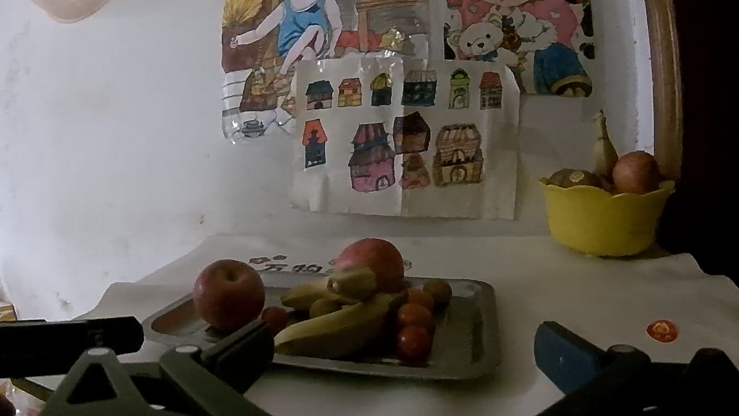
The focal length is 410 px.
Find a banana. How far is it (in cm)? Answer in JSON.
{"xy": [343, 332], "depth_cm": 28.5}
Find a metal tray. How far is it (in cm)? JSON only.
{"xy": [465, 349], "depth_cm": 30.3}
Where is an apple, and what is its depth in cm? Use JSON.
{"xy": [227, 290], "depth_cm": 31.9}
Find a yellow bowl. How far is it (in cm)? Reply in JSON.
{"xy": [590, 220], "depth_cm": 48.1}
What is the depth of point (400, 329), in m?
0.299
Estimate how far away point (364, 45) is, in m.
0.629
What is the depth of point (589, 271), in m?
0.458
